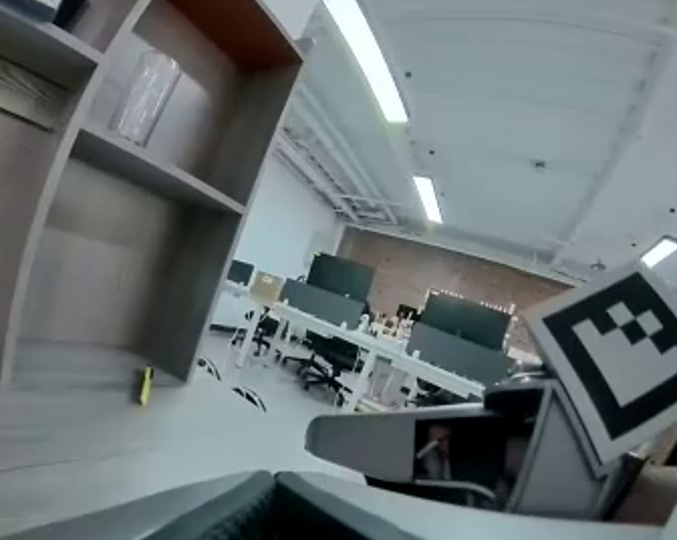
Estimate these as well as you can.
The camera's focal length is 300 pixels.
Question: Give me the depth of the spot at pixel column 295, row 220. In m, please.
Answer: 4.60 metres

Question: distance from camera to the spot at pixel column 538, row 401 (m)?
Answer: 0.10 metres

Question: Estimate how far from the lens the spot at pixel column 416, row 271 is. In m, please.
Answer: 4.98 metres

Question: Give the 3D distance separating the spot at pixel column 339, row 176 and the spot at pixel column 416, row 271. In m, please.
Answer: 1.91 metres

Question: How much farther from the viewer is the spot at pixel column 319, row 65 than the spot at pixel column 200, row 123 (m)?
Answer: 2.03 metres

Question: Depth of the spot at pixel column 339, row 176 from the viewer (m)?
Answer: 4.40 metres

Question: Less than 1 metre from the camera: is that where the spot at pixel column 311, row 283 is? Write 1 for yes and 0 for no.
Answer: 0

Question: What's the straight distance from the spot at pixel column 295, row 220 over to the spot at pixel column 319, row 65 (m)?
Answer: 2.42 metres

